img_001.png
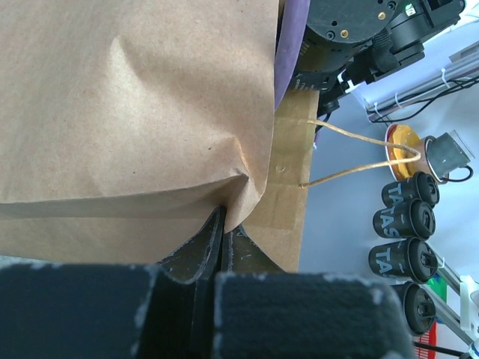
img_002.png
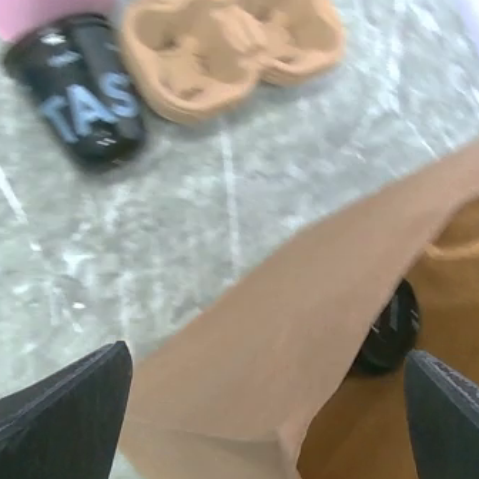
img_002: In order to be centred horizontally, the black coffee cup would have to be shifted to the right.
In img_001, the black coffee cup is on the right.
